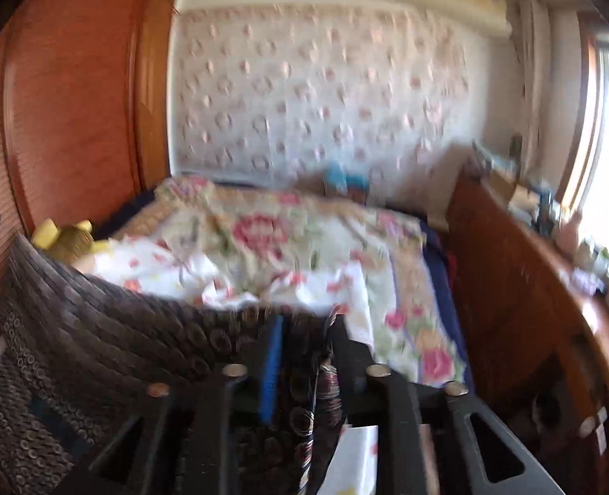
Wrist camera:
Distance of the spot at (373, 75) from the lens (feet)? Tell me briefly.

Depth: 5 feet.

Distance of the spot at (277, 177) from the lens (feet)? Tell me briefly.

Depth: 7 feet.

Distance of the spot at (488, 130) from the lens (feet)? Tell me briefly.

Depth: 5 feet.

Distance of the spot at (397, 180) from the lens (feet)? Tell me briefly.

Depth: 6 feet.

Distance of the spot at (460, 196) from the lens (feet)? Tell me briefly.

Depth: 6 feet.

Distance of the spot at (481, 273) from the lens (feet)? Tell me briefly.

Depth: 4 feet.

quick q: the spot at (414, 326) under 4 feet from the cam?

Yes.

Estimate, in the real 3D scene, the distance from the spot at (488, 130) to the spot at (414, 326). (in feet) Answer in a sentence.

It comes to 6 feet.

